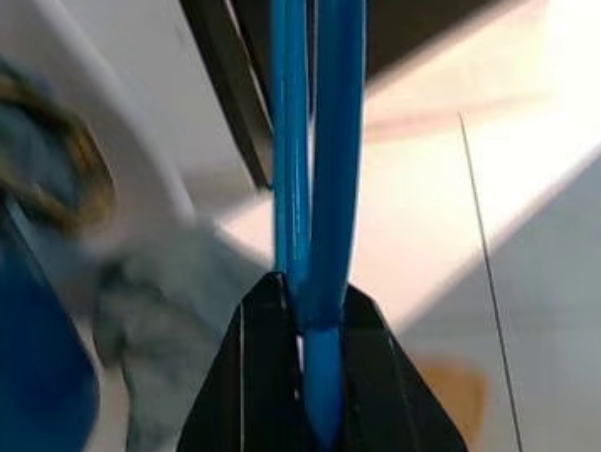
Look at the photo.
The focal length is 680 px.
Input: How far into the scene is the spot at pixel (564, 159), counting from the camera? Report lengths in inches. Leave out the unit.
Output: 41.7
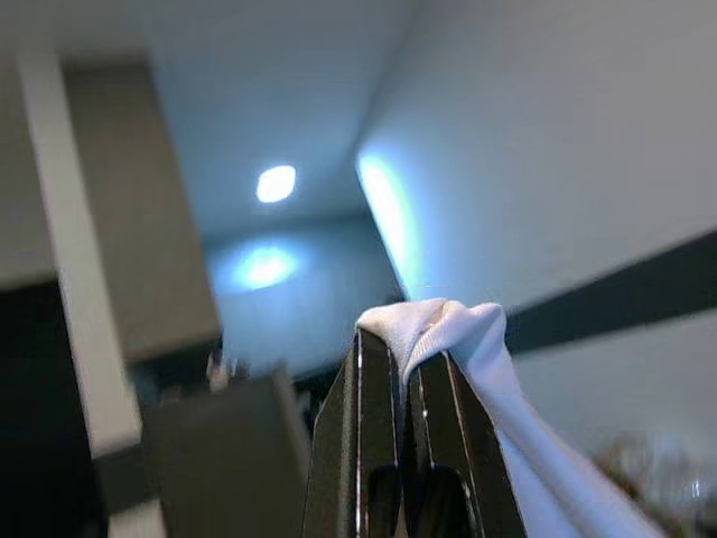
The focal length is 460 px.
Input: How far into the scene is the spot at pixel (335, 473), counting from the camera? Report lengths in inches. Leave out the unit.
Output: 2.7
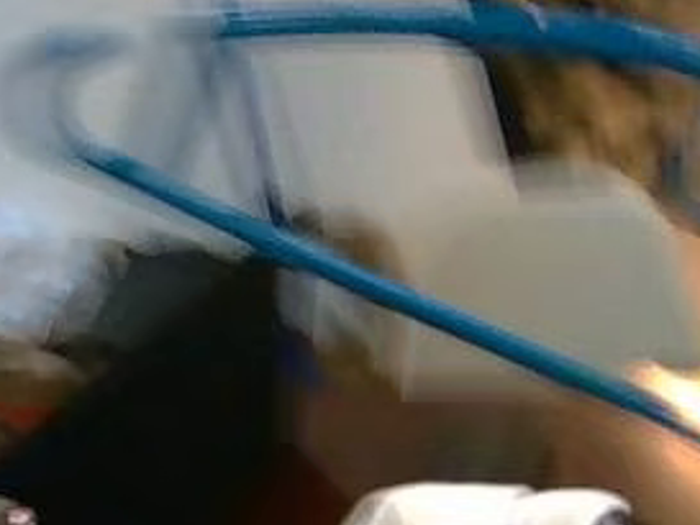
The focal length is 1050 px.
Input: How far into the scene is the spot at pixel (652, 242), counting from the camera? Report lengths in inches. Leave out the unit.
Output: 33.0
